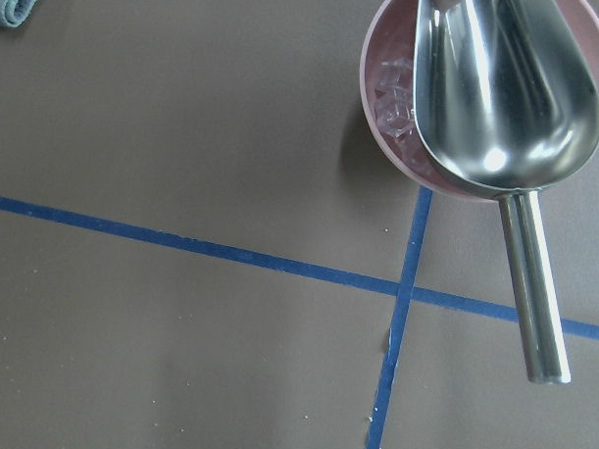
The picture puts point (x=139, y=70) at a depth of 0.35 metres.
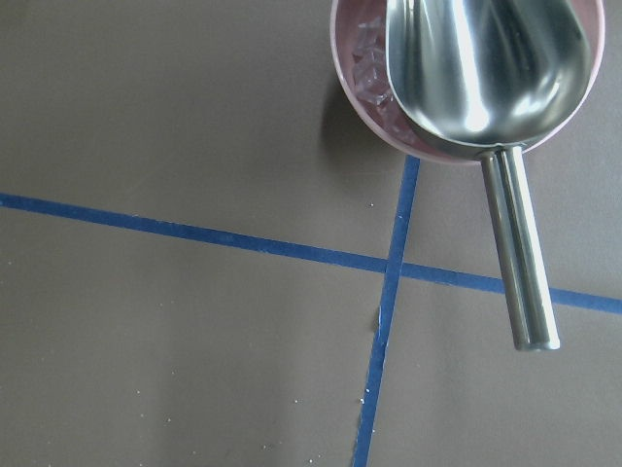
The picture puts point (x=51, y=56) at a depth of 0.33 metres.
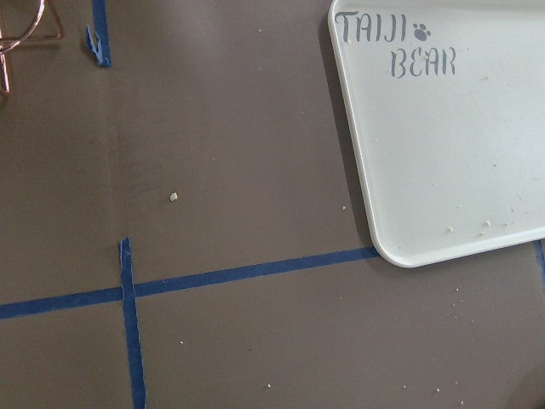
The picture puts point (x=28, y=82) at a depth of 0.29 metres.
